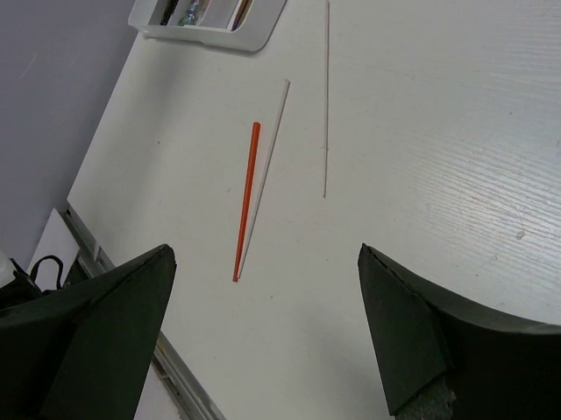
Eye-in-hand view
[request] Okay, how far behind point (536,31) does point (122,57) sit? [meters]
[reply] 0.461 metres.
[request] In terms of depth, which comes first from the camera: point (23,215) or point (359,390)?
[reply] Point (359,390).
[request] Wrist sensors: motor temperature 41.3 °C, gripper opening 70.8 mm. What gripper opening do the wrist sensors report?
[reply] The reported gripper opening is 70.8 mm.
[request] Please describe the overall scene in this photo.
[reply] A pale tabletop is seen from above, with a few thin sticks lying on it, one of them red. Part of a white tray or holder with compartments shows at the top, and two dark gripper fingers reach in from the bottom. The table's edge runs down the left side.
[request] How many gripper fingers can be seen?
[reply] Two
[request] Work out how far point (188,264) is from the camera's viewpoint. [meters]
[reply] 0.438 metres.
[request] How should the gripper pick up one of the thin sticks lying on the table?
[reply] Pinch it gently near its middle.
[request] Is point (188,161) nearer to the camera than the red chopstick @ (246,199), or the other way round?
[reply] The red chopstick @ (246,199).
